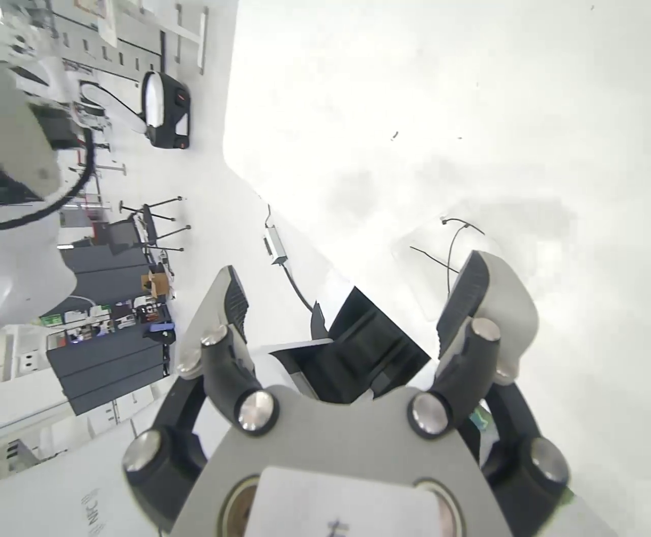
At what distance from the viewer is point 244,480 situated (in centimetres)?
5.0

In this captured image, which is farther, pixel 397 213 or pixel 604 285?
pixel 397 213

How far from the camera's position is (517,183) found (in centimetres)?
20.7

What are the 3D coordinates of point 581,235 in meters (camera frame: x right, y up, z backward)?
(0.193, 0.013, -0.185)

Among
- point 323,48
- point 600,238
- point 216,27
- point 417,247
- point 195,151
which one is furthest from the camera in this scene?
point 195,151

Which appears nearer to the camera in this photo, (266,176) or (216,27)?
(266,176)

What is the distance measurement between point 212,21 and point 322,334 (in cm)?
257.6

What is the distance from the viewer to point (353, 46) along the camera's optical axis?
0.990ft

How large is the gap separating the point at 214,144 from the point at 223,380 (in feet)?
8.643

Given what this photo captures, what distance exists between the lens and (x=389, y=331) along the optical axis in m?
0.737

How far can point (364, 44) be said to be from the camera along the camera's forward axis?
291mm

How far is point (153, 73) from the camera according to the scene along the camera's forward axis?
2.143 metres

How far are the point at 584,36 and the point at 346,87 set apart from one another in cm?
24.1

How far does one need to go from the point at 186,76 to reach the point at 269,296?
7.970ft

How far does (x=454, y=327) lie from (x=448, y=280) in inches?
7.67

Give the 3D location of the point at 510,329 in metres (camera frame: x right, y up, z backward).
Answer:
(0.055, -0.026, -0.075)

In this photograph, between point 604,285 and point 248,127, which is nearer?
point 604,285

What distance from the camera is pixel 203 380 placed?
0.250ft

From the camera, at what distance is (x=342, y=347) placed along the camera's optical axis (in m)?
0.764

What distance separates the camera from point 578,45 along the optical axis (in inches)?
6.73

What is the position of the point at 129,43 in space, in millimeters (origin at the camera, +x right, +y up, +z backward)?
(-2233, 2150, -2335)

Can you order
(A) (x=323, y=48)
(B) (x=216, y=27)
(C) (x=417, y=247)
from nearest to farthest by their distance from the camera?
(C) (x=417, y=247), (A) (x=323, y=48), (B) (x=216, y=27)

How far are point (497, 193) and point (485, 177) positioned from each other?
1.9 centimetres
